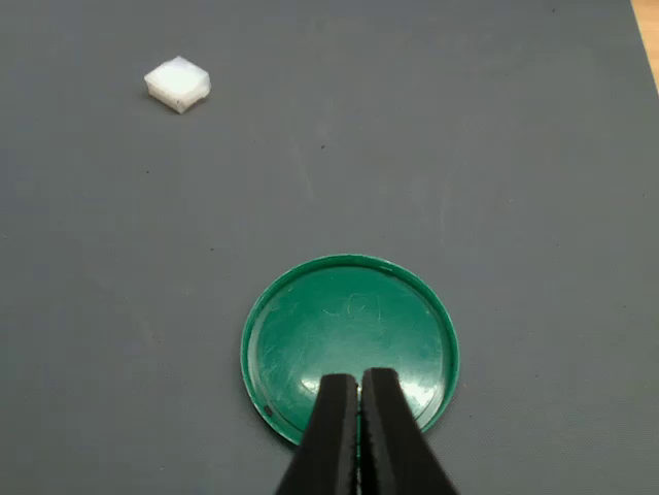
Prompt: In the real world, how wide is the tiny white plastic block, in mm?
Response: Roughly 28 millimeters.

Prompt: What distance separates the green lid from the camera, in mm?
Response: Roughly 266 millimeters.

